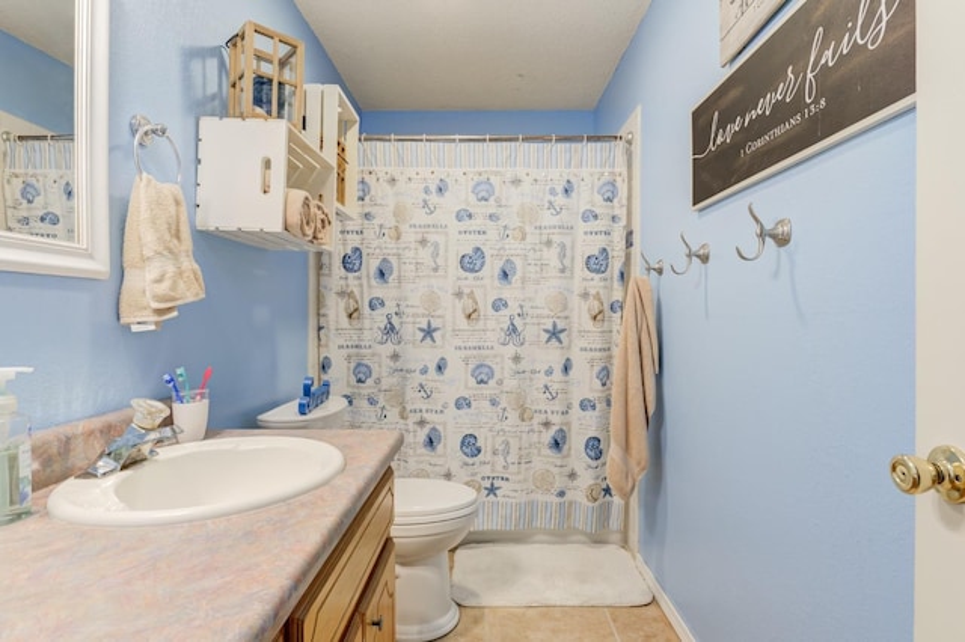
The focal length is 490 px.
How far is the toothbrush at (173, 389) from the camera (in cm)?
113.2
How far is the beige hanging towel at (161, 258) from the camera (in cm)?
104.0
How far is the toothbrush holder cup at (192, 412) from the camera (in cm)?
112.7
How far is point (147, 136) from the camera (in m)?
1.088
